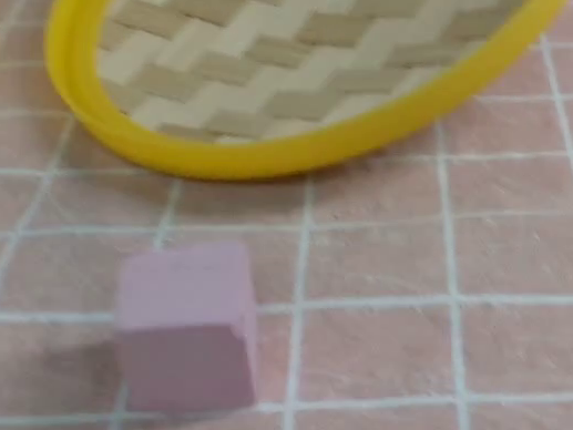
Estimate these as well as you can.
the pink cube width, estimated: 3.4 cm
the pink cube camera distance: 25.5 cm
